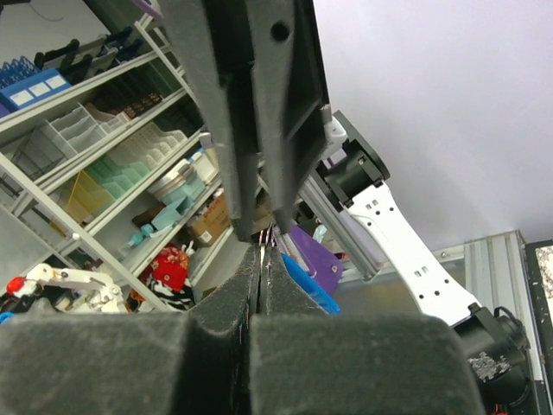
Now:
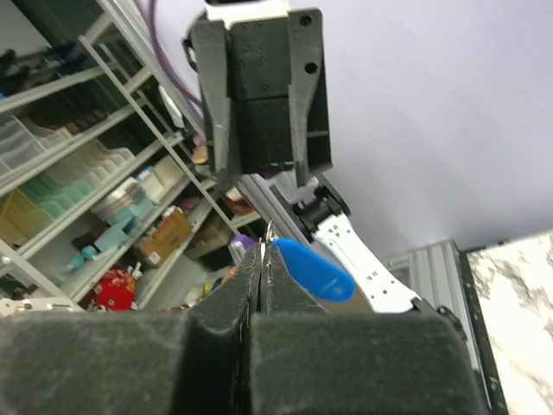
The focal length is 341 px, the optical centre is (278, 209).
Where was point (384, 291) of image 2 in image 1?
[437, 292]
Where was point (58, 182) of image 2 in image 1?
[118, 164]
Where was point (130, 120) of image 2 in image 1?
[183, 102]
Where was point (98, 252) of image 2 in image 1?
[155, 230]
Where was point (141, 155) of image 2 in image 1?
[193, 136]
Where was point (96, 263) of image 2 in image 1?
[153, 240]
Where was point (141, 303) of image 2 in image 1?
[194, 280]
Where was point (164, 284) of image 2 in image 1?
[216, 261]
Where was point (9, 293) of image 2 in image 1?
[80, 265]
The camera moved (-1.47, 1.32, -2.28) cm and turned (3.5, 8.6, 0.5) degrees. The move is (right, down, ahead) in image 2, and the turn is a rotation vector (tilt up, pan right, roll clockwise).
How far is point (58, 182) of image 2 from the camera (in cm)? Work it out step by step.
In image 1: (118, 164)
Lens distortion: small
Without the rotation = (118, 164) rotated by (-3.5, -8.6, -0.5) degrees = (51, 184)
Disparity in x = 51 - 58 = -7 px, too small to triangulate
Estimated depth ≈ 197.4 cm
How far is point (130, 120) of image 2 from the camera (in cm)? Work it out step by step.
In image 1: (183, 102)
Lens distortion: small
Without the rotation = (183, 102) rotated by (-3.5, -8.6, -0.5) degrees = (126, 120)
Disparity in x = 126 - 130 = -4 px, too small to triangulate
Estimated depth ≈ 259.6 cm
